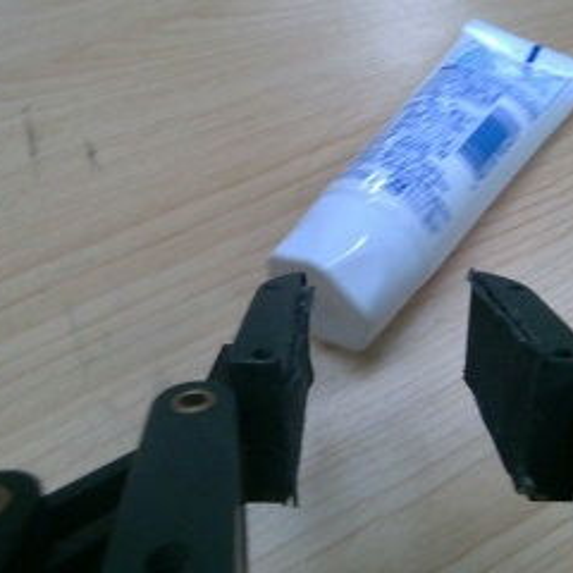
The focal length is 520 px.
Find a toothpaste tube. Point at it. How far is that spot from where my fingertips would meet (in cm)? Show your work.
Where the fingertips would meet: at (381, 321), depth ≈ 11.4 cm
Toothpaste tube: at (440, 168), depth ≈ 14.9 cm
Ahead = object depth - fingertip depth = 14.9 - 11.4 = 3.5 cm
Right of the fingertips ≈ 2.0 cm
Down from the fingertips ≈ -4.1 cm
Distance = √(ahead² + right² + down²) = √(3.5² + 2.0² + (-4.1)²) = 5.7 cm
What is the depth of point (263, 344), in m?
0.078
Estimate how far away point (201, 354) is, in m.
0.160
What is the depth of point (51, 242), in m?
0.182
